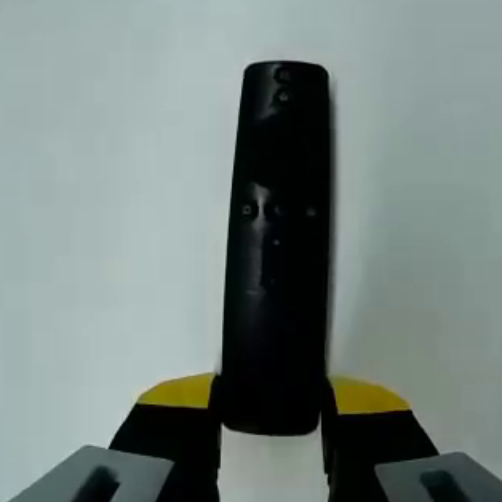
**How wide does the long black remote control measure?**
That'd be about 3.4 cm.

